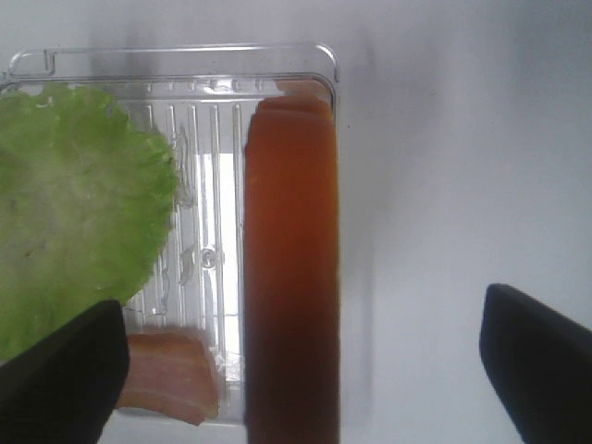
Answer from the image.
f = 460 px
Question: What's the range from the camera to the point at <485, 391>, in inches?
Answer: Roughly 9.3 inches.

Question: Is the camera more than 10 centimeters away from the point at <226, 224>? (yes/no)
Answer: Yes.

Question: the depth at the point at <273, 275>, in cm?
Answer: Roughly 9.5 centimeters.

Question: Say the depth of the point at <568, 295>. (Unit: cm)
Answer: Roughly 22.2 centimeters.

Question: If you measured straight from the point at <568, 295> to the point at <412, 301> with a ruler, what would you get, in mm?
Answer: Roughly 72 millimeters.

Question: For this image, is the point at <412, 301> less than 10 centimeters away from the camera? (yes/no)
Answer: No.

